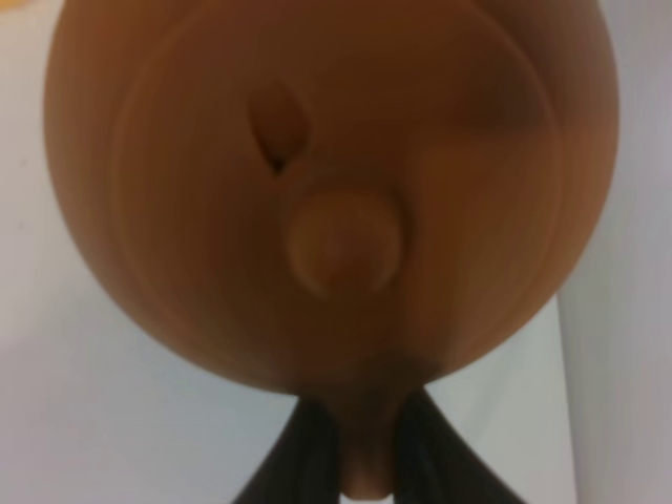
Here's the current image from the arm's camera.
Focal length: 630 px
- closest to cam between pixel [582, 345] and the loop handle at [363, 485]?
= loop handle at [363, 485]
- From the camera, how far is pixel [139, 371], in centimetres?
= 16.6
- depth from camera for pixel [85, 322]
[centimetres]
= 15.5
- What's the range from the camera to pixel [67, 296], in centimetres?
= 15.1
